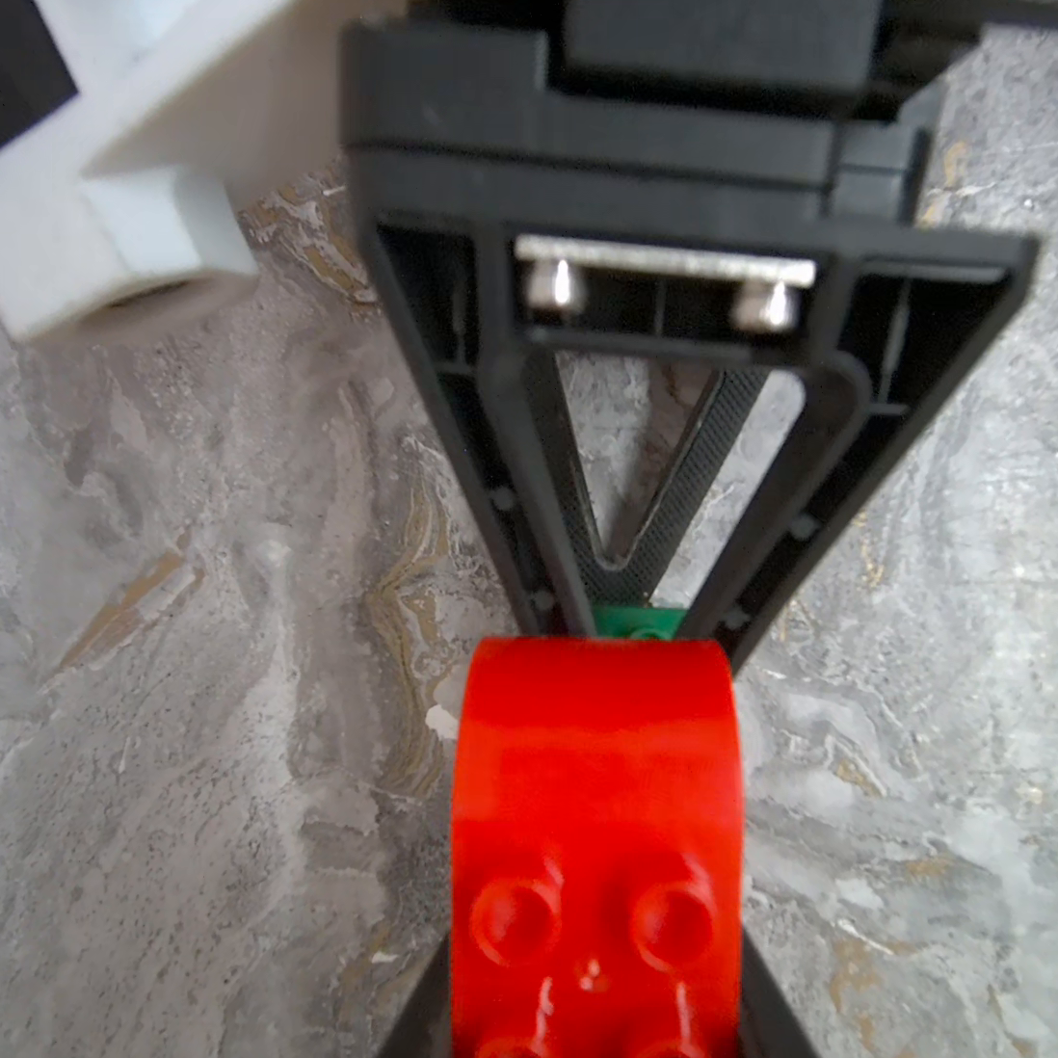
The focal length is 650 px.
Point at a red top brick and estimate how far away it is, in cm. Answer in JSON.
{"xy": [592, 839], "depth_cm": 7.1}
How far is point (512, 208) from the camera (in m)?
0.06
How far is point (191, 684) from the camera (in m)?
0.18
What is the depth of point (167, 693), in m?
0.18
